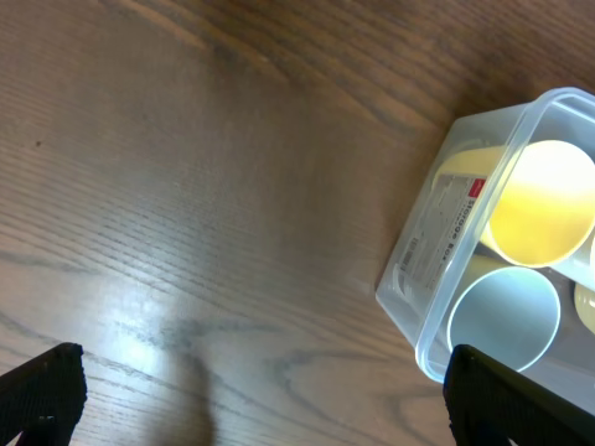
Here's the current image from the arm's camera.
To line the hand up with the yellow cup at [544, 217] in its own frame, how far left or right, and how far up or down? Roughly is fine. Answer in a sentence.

Move 185 millimetres to the right and 37 millimetres down.

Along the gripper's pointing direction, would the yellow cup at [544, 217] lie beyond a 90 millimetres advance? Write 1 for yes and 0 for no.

1

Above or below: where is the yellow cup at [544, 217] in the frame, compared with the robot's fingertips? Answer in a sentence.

In the frame, the yellow cup at [544, 217] is above the robot's fingertips.

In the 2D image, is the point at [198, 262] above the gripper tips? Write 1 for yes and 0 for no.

1.

